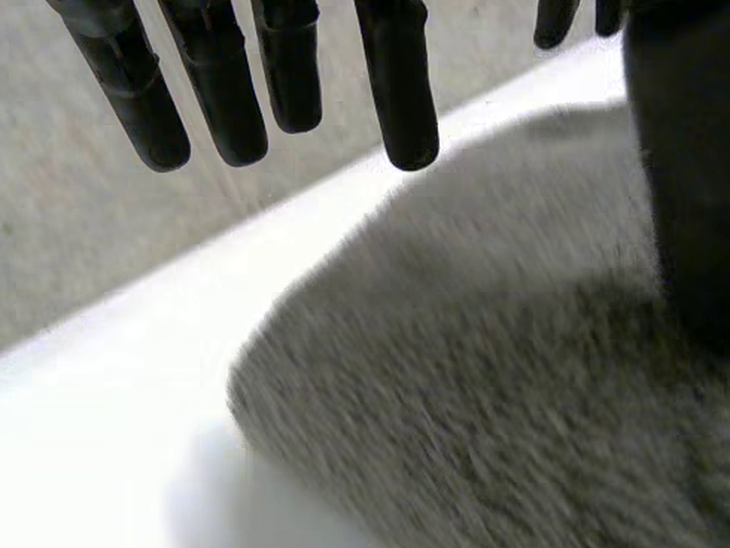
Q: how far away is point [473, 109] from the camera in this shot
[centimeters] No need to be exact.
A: Its depth is about 75 cm.
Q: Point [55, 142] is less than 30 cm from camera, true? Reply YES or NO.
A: NO
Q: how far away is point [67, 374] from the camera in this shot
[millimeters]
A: I'd say 441 mm.
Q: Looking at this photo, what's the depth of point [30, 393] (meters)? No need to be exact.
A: It's 0.44 m away.
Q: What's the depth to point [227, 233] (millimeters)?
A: Roughly 650 mm.
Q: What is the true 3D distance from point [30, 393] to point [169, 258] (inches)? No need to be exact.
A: approx 9 in
